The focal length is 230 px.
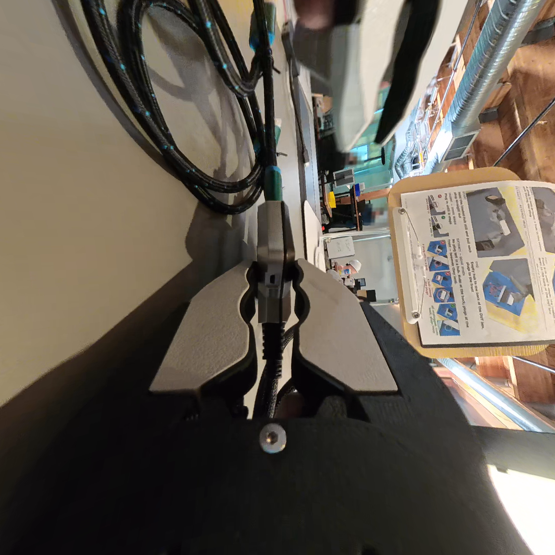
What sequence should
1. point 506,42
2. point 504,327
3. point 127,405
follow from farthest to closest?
point 506,42, point 504,327, point 127,405

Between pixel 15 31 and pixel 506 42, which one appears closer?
pixel 15 31

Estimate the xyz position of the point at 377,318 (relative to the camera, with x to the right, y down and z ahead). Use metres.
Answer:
(0.037, 0.015, 0.086)

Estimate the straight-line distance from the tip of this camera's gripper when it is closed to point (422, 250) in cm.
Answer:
39.4

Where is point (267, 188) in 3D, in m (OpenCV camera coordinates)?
(-0.006, -0.052, 0.137)

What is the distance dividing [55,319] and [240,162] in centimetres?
16.6

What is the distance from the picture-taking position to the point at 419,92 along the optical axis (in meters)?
0.134

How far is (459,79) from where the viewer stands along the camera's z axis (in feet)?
13.537

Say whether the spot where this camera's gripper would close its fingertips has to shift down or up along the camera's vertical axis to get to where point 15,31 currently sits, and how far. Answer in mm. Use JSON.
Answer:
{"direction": "up", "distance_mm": 63}

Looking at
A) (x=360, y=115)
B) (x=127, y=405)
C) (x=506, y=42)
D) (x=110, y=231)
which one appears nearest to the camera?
(x=127, y=405)

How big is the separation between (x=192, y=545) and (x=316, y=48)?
18.3 cm

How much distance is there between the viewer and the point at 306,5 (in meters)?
0.108

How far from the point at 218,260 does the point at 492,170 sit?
55.5 centimetres

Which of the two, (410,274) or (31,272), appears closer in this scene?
(31,272)

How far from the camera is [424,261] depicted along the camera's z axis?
42.7cm

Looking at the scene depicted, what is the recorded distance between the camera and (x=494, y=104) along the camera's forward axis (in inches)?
145.81

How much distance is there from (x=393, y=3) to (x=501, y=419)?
4874 mm

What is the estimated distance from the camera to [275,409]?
0.443ft

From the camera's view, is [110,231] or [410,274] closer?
[110,231]

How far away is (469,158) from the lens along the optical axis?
4241mm

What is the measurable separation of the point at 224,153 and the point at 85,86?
9.3 cm

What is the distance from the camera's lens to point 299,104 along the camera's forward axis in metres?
0.440

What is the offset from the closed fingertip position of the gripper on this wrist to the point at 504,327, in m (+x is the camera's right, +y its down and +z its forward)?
(0.382, 0.092, 0.246)

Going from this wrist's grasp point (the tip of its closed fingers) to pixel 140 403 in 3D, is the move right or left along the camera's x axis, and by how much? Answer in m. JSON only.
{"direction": "left", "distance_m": 0.034}

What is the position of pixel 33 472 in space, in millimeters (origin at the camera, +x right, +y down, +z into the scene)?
(-65, 52, 62)

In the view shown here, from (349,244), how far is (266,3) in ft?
9.323

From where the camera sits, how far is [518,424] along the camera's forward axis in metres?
2.705
